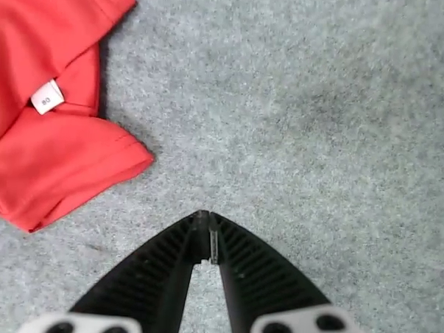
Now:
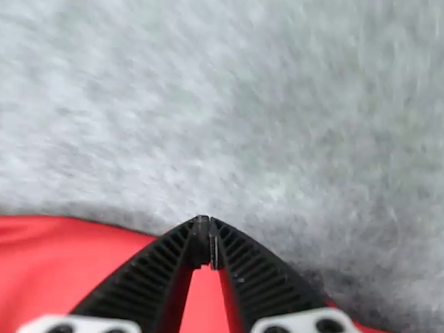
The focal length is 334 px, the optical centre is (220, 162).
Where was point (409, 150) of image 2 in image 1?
out of view
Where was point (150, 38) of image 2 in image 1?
out of view
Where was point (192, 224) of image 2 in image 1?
on the gripper
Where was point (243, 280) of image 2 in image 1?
on the gripper
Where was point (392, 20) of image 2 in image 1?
out of view
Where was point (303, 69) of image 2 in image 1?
out of view
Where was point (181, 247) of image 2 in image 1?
on the gripper
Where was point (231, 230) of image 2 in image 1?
on the gripper
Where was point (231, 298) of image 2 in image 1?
on the gripper
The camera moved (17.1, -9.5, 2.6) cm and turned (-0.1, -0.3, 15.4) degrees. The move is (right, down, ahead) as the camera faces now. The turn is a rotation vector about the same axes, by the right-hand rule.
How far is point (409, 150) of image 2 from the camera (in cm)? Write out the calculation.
Match in image 1: out of view, so can't triangulate
Depth by eye ≈ 15.2 cm
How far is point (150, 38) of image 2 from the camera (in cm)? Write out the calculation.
Match in image 1: out of view, so can't triangulate
Depth by eye ≈ 13.8 cm
